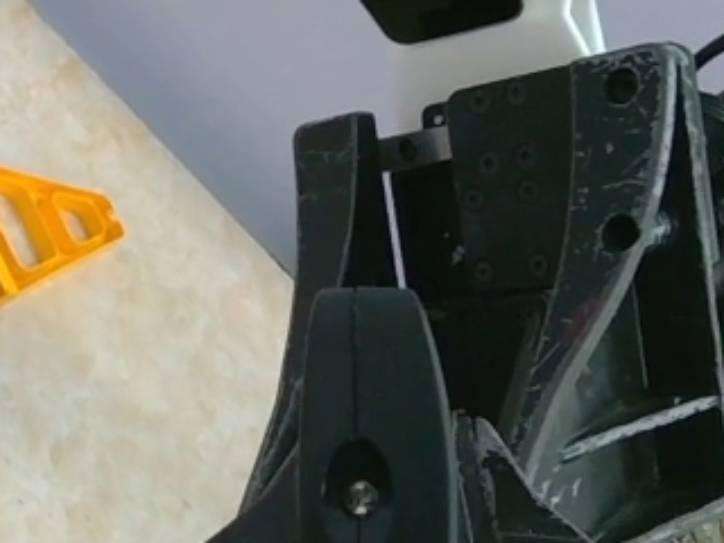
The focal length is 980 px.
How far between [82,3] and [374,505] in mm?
793

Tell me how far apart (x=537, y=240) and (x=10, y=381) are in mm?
417

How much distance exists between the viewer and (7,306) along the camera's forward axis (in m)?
0.589

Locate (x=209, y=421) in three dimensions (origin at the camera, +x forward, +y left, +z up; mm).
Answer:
(678, 105, -105)

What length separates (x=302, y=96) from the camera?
32.78 inches

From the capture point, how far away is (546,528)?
104mm

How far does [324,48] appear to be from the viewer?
0.807 metres

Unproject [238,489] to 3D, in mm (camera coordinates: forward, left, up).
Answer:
(669, 84, -150)

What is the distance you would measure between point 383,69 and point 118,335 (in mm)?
316

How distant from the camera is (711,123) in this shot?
0.277 m

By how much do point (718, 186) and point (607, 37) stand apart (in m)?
0.526

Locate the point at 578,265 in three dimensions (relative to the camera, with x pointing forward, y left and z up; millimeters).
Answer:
(197, -44, 1)

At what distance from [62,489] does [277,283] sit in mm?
328

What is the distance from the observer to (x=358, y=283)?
23.8cm

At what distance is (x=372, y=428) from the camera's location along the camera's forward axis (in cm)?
9.0

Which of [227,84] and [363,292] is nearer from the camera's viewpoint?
[363,292]

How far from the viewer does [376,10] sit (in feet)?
0.841

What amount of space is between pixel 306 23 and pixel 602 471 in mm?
651

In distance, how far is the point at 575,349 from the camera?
7.35 inches
